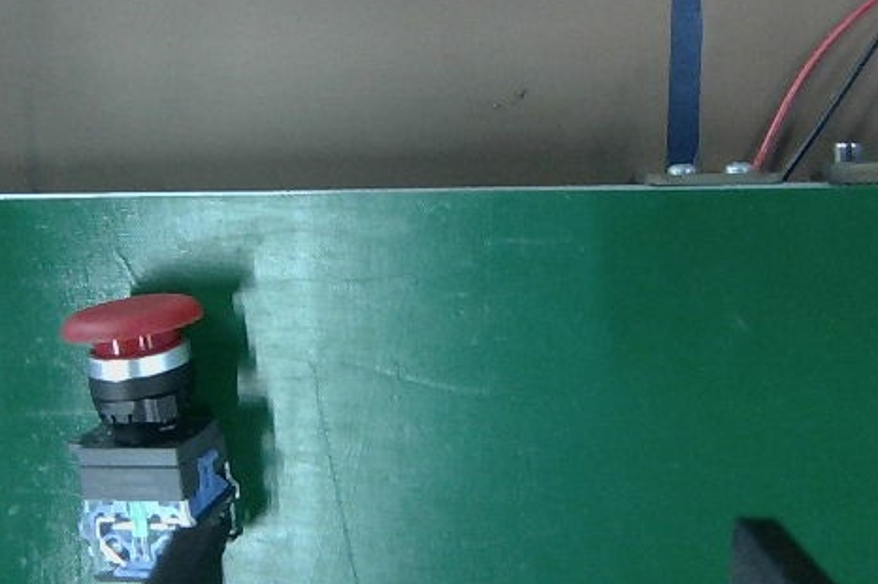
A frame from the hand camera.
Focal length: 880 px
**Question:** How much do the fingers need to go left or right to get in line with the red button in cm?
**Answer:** 8.9 centimeters to the left

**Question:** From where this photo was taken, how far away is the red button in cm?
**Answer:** 25.5 centimeters

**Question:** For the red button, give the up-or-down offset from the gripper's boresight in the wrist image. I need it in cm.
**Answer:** 1.9 centimeters up

